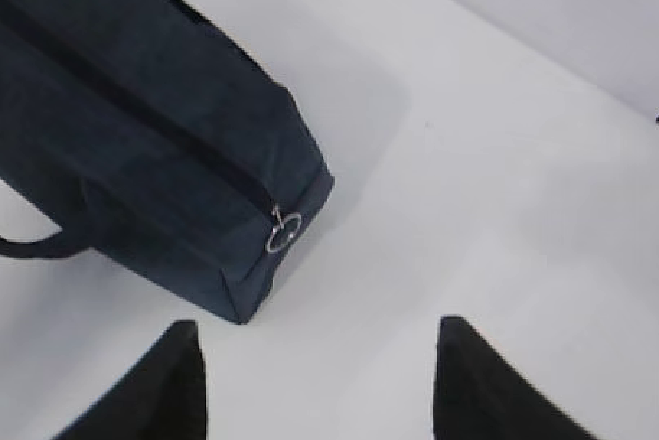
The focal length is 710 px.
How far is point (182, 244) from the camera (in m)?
0.388
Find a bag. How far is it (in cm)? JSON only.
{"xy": [81, 80], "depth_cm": 37.7}
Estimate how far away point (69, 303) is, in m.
0.522
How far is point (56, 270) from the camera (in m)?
0.535
